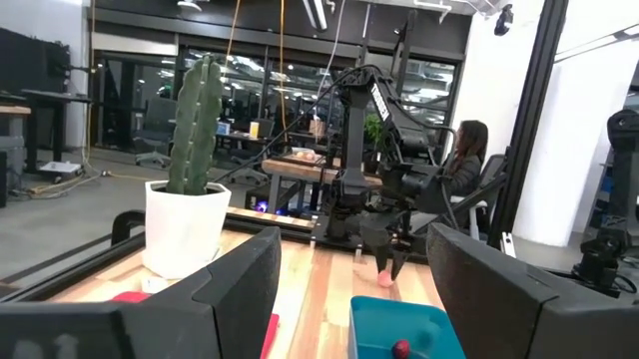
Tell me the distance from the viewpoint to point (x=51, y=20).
4.00 meters
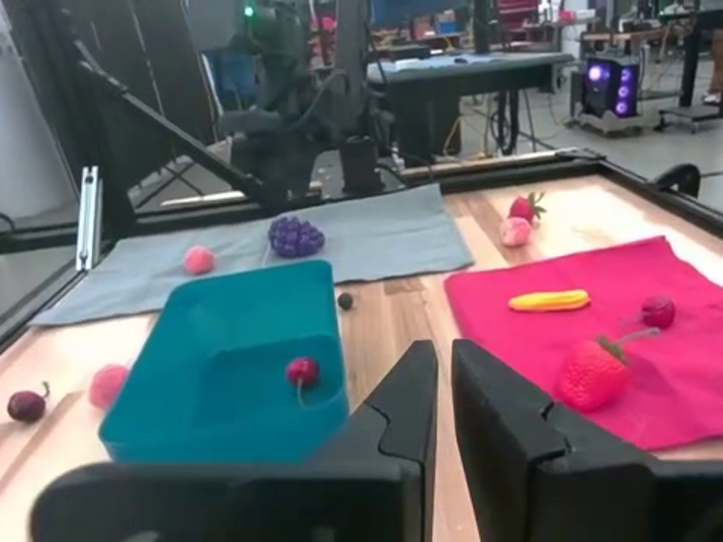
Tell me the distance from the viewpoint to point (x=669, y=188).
0.58 meters
